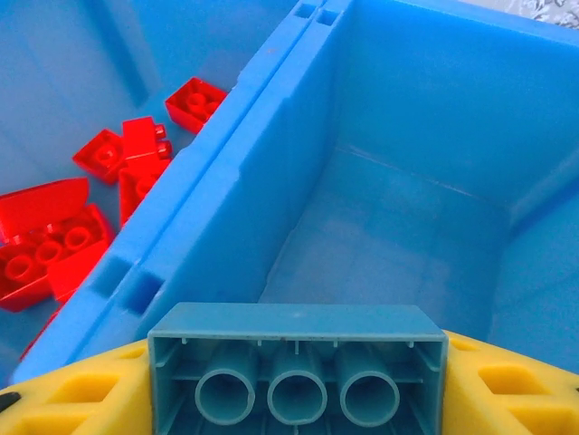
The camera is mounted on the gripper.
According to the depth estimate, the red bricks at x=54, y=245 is 19 centimetres from the camera.
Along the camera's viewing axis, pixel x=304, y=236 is 22 centimetres out.
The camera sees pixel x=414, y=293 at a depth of 21 centimetres.
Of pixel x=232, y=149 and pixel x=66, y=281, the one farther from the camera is pixel x=66, y=281.
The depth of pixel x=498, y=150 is 20 centimetres.
